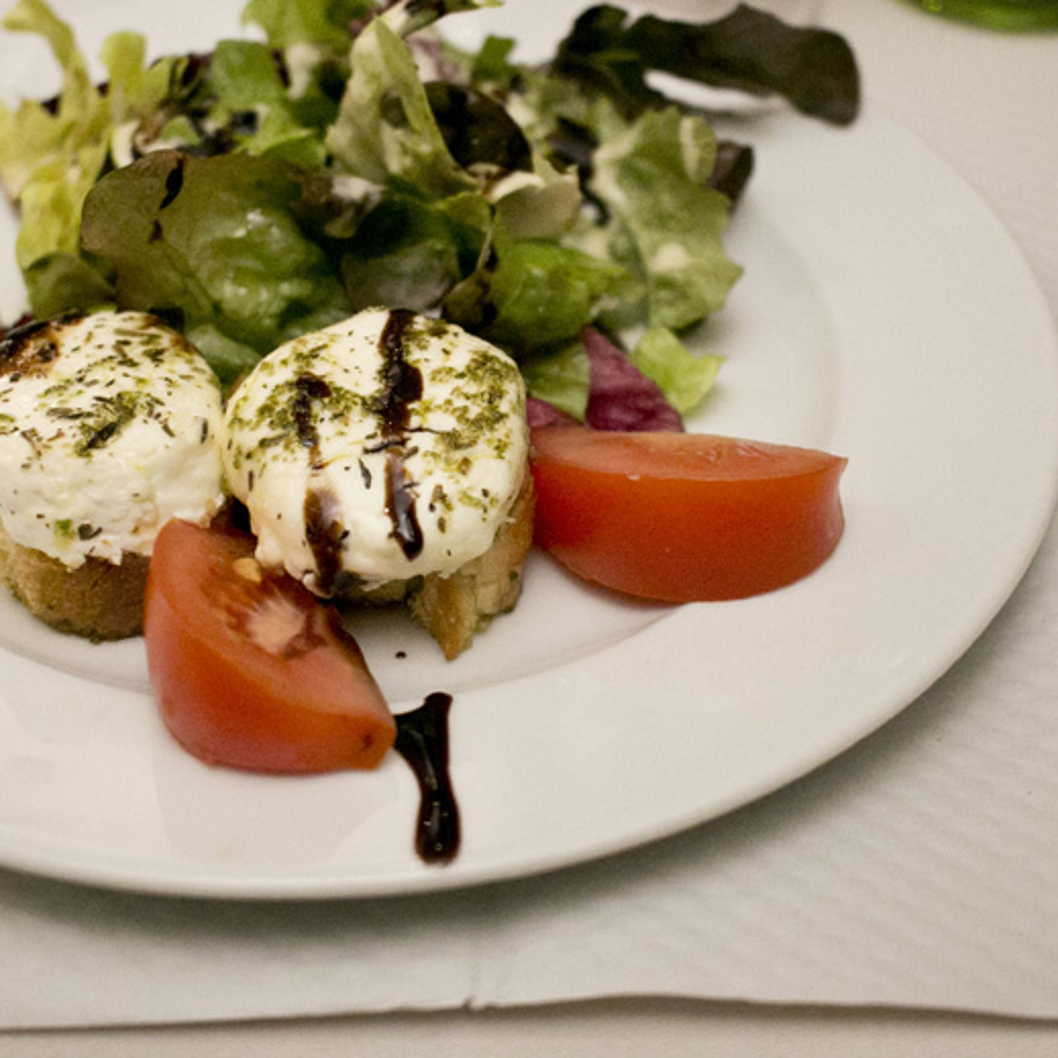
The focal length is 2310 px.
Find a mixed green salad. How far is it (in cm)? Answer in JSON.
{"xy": [398, 176], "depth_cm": 47.9}
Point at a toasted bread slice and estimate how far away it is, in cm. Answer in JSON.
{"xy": [51, 582], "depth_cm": 41.0}
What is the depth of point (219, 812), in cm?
36.0
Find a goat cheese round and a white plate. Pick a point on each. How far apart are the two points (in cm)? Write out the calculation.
Goat cheese round: pixel (376, 451), depth ~ 40.4 cm
White plate: pixel (537, 688), depth ~ 38.3 cm
Difference across the image ~ 4.7 cm
Depth difference = 40.4 - 38.3 = 2.1 cm
Straight-line distance = sqrt(difference across the image**2 + depth difference**2) = sqrt(4.7**2 + 2.1**2) = 5.1 cm
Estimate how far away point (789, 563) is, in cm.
40.2
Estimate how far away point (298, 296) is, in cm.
46.3
